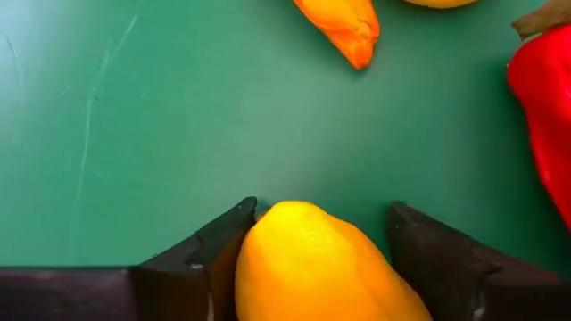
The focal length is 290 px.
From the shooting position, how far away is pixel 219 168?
0.369ft

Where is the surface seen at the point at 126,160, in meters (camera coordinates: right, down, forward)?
(-0.066, -0.001, 0.118)

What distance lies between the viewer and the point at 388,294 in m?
0.068

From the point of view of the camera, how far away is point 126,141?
0.119 metres

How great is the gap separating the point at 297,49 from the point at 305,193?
5.8 cm

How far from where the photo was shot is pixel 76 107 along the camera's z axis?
4.88 inches

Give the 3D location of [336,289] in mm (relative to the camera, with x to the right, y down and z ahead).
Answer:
(11, 30, 68)

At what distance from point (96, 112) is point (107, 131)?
1.0 cm

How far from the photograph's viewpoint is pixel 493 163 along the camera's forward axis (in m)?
0.102

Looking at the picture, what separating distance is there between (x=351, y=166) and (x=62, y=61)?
0.136 metres

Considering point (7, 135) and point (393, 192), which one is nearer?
point (393, 192)

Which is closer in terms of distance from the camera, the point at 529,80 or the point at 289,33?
the point at 529,80

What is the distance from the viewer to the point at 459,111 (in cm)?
10.6

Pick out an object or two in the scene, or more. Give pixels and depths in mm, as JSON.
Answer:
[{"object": "yellow lemon", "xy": [311, 267], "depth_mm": 71}]

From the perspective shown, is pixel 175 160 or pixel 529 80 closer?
pixel 529 80

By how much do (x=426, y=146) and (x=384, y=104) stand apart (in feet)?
0.072

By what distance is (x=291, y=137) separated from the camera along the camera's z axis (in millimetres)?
111

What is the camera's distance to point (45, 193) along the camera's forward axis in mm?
119
